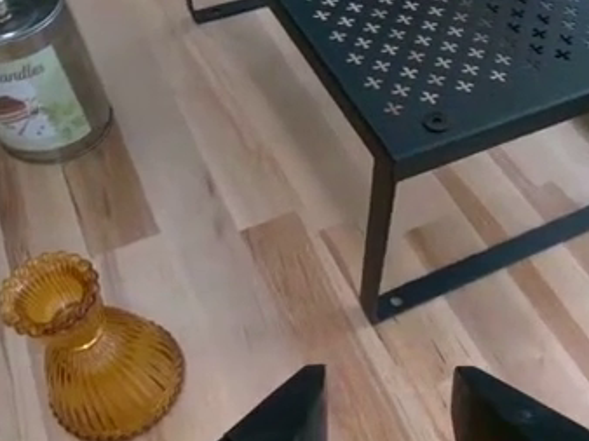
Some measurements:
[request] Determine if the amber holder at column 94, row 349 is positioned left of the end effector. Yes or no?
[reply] Yes.
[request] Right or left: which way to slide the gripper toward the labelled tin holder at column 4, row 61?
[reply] From what I can see, left.
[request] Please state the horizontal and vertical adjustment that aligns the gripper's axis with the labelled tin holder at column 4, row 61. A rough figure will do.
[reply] You'd move 20 centimetres to the left and 7 centimetres up.
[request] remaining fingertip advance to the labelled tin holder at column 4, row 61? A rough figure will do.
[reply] 23 centimetres or so.
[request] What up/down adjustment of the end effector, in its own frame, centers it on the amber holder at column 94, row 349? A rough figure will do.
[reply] The up/down offset of the amber holder at column 94, row 349 from the tool axis, in the end effector's frame, is 5 centimetres down.
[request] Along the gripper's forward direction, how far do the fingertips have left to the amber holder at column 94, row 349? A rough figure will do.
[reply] 12 centimetres more.
